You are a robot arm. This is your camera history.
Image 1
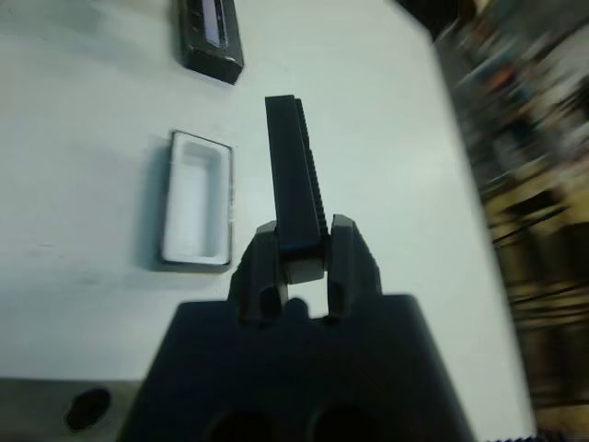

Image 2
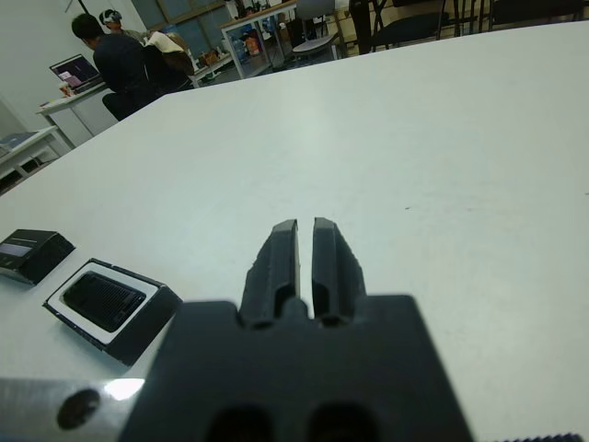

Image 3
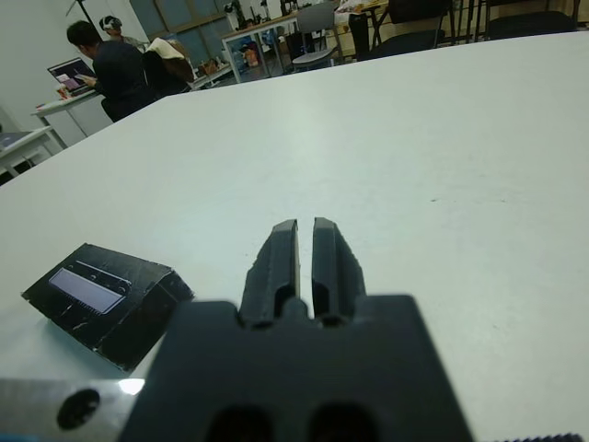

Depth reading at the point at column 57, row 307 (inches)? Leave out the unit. 6.8
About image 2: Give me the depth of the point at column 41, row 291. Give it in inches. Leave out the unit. 10.8
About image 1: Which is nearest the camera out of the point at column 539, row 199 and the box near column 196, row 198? box near column 196, row 198
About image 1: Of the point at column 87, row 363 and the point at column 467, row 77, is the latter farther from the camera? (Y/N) Y
